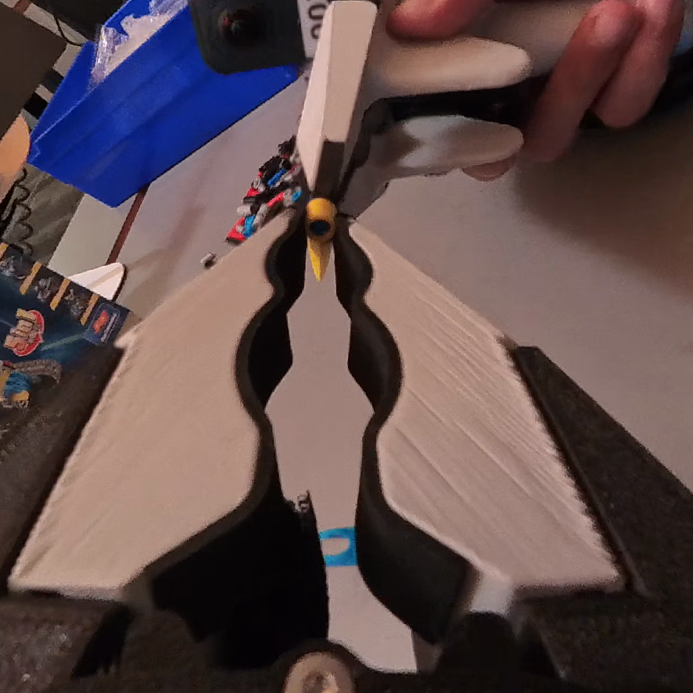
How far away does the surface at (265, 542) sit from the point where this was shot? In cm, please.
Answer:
7.6
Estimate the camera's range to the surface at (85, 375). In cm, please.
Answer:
8.9
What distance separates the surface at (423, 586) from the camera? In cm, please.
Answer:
7.4
